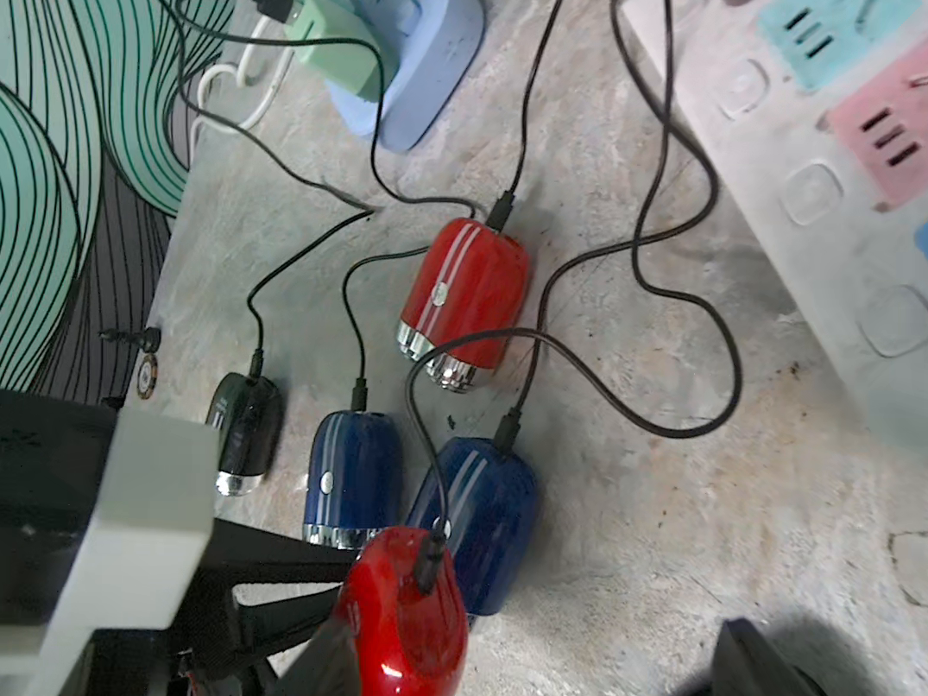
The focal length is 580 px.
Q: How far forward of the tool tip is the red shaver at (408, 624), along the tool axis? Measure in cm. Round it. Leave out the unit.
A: 5
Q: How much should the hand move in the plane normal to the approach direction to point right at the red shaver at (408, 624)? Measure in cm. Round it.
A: 3 to the left, 6 down
